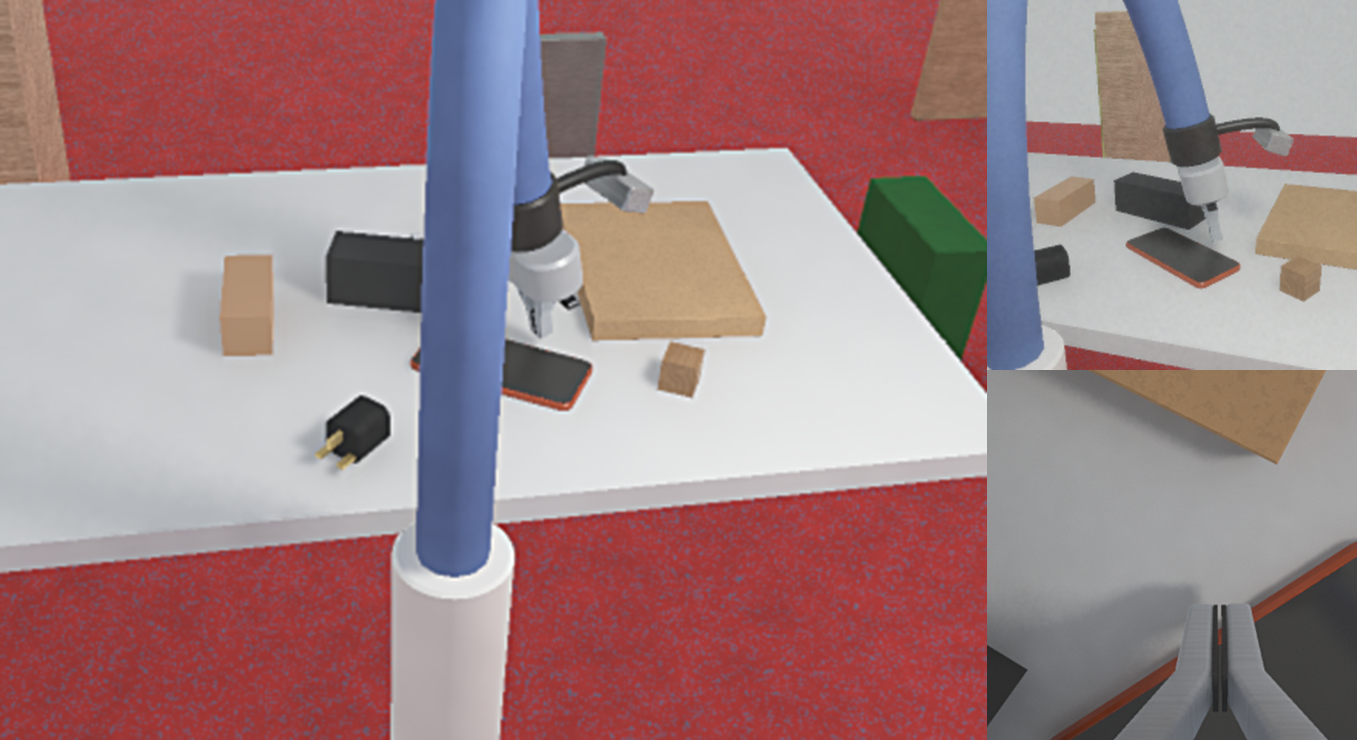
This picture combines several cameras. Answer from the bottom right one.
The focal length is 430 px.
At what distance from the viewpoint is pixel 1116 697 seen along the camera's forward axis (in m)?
0.17

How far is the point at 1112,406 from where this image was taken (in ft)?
0.44

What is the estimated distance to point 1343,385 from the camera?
12.5 centimetres

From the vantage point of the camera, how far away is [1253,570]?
14.7 cm

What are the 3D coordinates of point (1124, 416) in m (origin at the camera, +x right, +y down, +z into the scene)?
(-0.014, -0.042, 0.135)

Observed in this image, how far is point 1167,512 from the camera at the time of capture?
0.14 meters

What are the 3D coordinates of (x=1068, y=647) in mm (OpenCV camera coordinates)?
(-37, 34, 164)

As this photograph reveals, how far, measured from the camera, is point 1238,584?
149 mm

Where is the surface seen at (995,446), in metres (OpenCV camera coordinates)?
(-0.054, -0.034, 0.142)

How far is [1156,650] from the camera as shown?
6.33 inches

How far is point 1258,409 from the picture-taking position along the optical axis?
0.11 meters

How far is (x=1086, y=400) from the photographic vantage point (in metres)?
0.14
